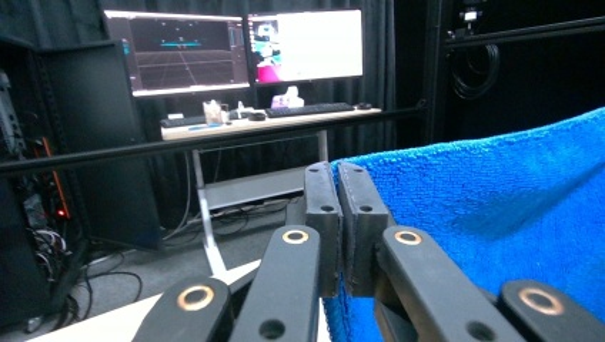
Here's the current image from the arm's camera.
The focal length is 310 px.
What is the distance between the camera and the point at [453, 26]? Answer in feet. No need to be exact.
4 feet

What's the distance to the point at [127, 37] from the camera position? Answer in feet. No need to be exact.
4 feet

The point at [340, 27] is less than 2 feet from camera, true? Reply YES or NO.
NO

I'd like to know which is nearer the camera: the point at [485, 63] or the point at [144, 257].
The point at [485, 63]

